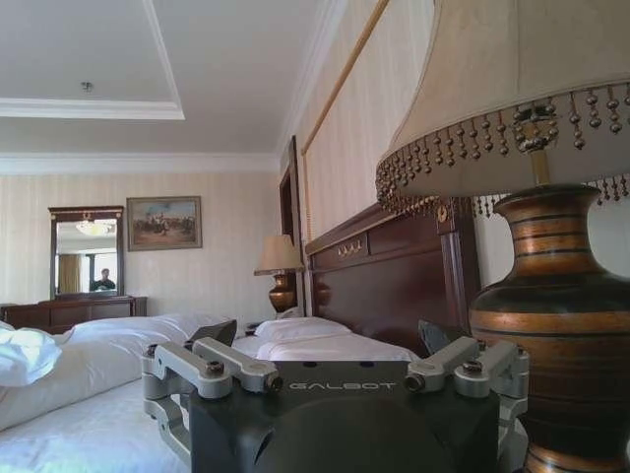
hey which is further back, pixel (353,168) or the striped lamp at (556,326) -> pixel (353,168)
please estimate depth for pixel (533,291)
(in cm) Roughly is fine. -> 40cm
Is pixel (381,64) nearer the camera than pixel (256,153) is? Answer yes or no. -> yes
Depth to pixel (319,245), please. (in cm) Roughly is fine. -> 243cm
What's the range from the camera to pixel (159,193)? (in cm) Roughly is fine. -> 433cm
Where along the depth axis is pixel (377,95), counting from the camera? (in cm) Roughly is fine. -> 159cm
